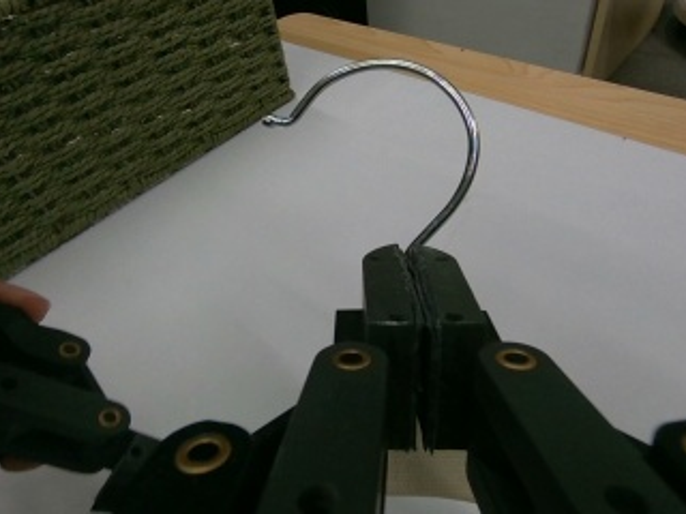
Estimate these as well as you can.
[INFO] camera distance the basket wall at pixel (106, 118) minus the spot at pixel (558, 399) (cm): 20.4
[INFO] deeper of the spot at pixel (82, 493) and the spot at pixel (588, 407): spot at pixel (82, 493)
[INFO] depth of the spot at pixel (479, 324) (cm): 7.9
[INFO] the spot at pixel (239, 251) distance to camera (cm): 25.3
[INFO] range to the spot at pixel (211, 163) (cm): 31.4
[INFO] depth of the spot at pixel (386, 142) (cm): 30.0
